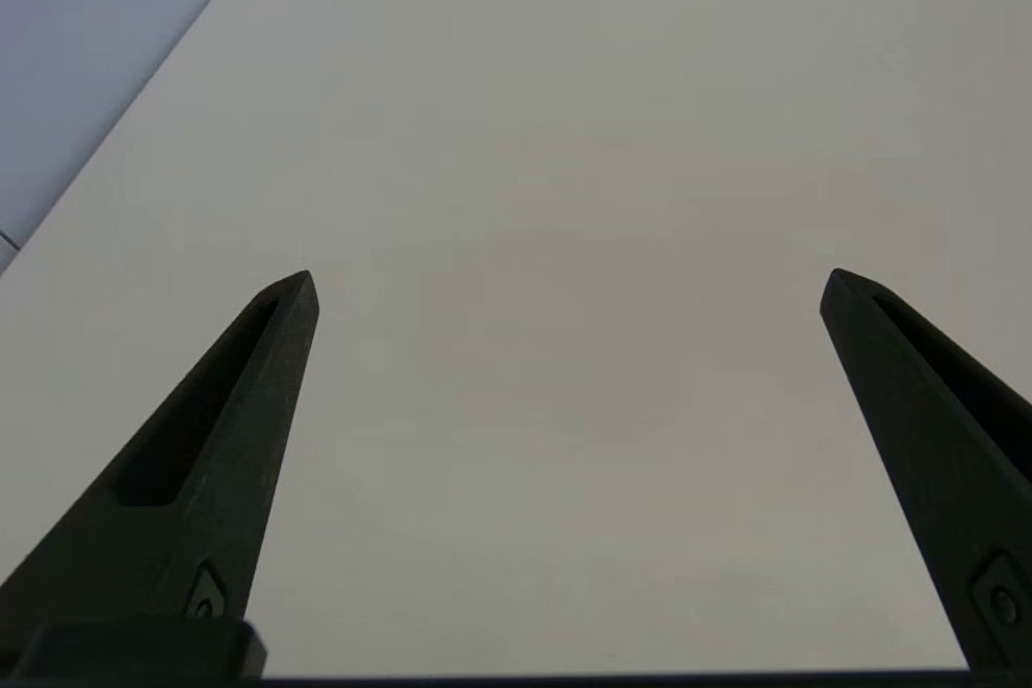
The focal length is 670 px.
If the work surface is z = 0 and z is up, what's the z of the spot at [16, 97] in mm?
45 millimetres.
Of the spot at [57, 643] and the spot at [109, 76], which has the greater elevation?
The spot at [57, 643].
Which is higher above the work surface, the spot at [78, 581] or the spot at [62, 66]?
The spot at [78, 581].
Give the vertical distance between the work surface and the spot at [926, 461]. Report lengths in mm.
112 millimetres.
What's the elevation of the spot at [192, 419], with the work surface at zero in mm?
132 millimetres.
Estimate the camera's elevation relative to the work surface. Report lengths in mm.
202 millimetres.
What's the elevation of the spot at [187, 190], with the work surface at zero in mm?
0 millimetres.
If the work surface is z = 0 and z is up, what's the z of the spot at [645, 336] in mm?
0 millimetres.
